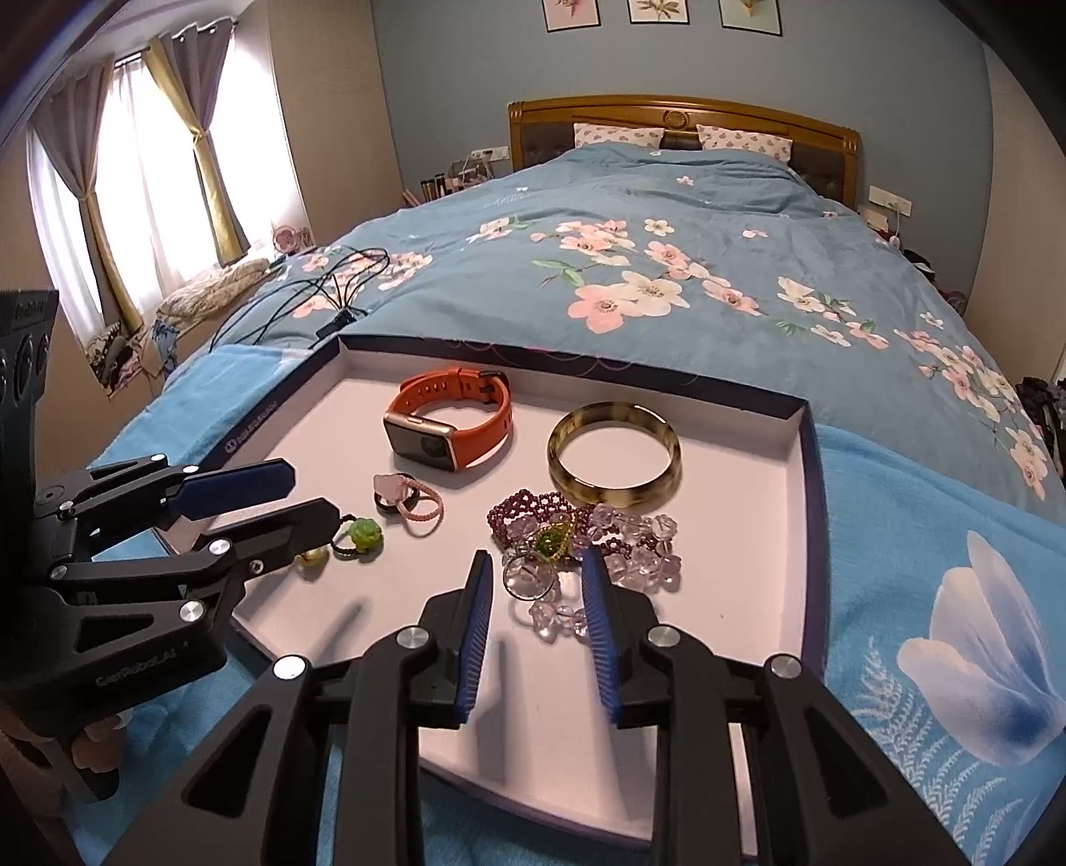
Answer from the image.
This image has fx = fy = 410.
Hey, how wide's the orange-strapped smartwatch at column 424, row 440? Round it.
Around 0.06 m
If I'm looking through this camera, how far away is the tray at column 538, row 747? Round it.
Around 0.11 m
Find the distance between the orange-strapped smartwatch at column 424, row 440 and the camera. Round it.
Around 0.19 m
Report the point-to-point distance between the orange-strapped smartwatch at column 424, row 440 and the tray at column 538, row 747. Round it.
Around 0.14 m
